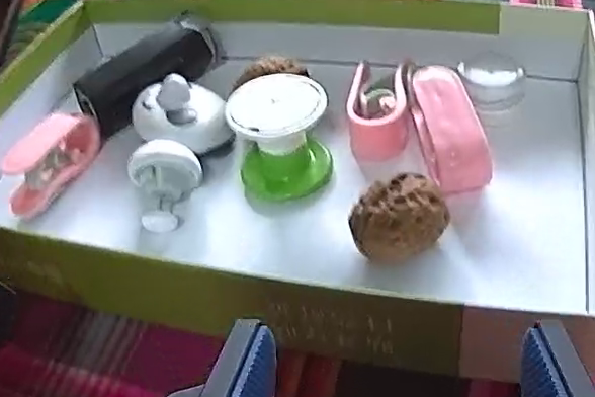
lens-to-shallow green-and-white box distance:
19 centimeters
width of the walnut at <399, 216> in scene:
3 centimeters
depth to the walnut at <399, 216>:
18 centimeters
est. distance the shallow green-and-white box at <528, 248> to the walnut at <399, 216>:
5 centimeters
